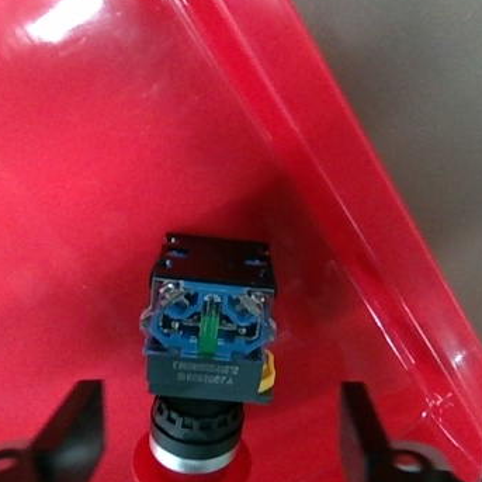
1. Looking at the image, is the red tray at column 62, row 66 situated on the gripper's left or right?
left
